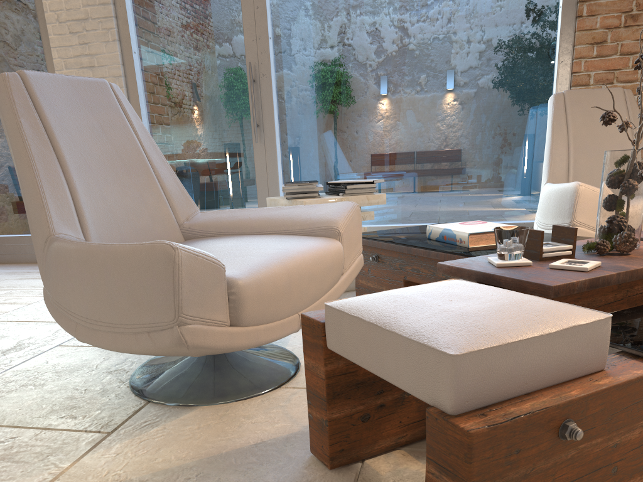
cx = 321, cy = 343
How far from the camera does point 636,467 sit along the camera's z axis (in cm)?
100

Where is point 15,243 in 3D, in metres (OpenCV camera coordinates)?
(-2.55, -0.83, 4.56)

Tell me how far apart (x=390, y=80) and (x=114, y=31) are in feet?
6.40

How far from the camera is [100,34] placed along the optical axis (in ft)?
12.6

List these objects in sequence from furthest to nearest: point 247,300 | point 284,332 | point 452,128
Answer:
point 452,128
point 284,332
point 247,300

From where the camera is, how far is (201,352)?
1.33 metres

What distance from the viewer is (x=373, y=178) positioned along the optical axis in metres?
3.84

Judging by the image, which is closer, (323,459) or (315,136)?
(323,459)

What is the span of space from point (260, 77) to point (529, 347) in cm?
349

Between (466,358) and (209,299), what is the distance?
0.71 m

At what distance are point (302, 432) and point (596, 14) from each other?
127 inches

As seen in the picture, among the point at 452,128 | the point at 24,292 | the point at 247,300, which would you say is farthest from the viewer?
the point at 452,128

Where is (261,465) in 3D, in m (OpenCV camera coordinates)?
(-0.14, 0.29, 1.29)

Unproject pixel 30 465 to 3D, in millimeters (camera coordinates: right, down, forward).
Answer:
(-718, 302, 1350)

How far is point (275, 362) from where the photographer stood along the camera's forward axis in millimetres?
1870

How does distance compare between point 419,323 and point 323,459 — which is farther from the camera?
point 323,459

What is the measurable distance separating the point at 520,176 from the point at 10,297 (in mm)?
3309

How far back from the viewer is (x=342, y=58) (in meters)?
3.64

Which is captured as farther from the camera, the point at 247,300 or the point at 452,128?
the point at 452,128

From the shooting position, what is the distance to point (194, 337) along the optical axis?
4.17 ft

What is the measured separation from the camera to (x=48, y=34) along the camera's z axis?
3.95m

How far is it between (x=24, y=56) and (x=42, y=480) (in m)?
4.07

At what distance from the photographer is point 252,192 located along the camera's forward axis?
4058 millimetres
